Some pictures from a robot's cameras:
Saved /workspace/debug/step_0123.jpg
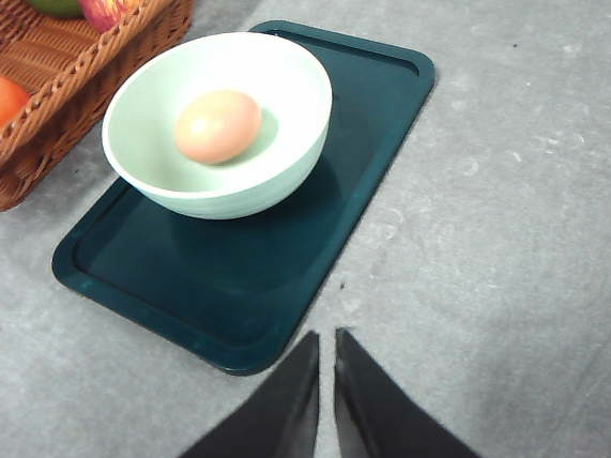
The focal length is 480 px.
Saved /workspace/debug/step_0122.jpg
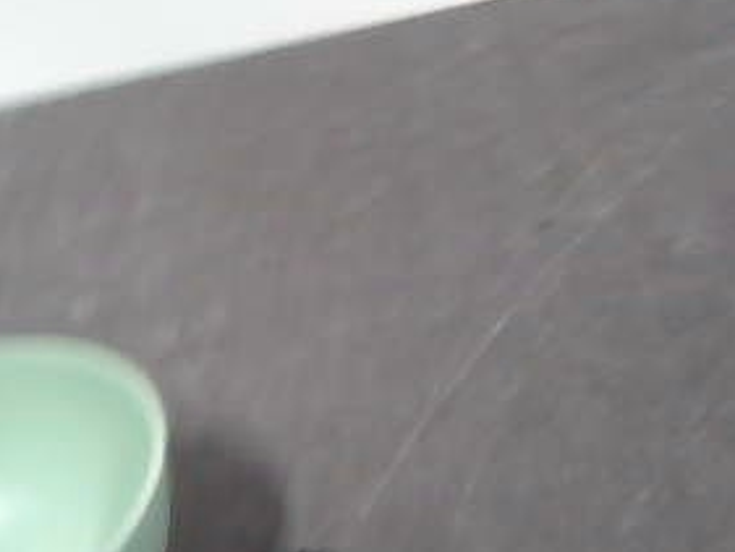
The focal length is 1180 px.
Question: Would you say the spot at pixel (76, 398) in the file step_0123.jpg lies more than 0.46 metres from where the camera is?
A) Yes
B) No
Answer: B

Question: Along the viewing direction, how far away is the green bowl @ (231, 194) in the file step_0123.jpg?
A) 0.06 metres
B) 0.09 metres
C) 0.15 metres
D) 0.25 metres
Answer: D

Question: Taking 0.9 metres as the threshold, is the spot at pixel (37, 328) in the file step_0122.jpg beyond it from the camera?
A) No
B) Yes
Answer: A

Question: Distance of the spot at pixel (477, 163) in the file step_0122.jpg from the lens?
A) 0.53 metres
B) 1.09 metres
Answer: A

